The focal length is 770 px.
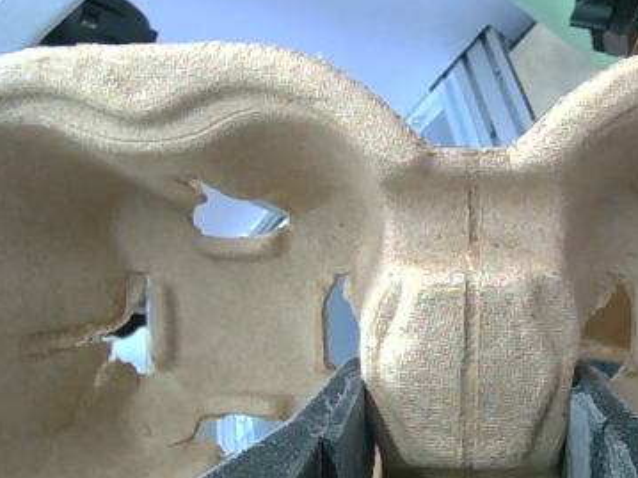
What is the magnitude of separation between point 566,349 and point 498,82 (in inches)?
27.10

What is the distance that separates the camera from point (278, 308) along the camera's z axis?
16.7 centimetres

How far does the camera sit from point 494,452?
12.1cm

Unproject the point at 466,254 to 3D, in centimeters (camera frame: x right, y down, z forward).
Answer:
(2.4, 0.3, 12.4)

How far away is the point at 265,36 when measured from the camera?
0.81 m

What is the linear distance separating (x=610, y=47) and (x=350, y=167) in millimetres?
95

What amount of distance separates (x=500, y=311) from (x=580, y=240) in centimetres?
2.5

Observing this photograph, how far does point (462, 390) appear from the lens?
4.82 inches

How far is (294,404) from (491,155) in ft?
0.24

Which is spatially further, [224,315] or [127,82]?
[224,315]

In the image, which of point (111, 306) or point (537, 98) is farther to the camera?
point (537, 98)

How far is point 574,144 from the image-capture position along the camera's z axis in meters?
0.12

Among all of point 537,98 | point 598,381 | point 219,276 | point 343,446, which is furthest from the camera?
point 537,98

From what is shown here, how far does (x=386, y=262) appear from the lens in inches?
5.05

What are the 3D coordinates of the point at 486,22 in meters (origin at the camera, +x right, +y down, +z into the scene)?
(0.177, -0.229, 0.813)

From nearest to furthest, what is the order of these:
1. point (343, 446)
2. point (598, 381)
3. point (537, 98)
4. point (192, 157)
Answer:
point (343, 446) → point (598, 381) → point (192, 157) → point (537, 98)

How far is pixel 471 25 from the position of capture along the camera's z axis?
81.5 centimetres

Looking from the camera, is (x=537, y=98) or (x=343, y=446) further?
(x=537, y=98)

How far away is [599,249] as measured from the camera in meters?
0.14

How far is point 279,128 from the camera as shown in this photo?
0.431 feet

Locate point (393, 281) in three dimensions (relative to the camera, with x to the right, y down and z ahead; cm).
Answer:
(1.2, 0.7, 12.5)

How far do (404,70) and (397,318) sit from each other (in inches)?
29.95

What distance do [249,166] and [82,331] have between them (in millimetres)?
55
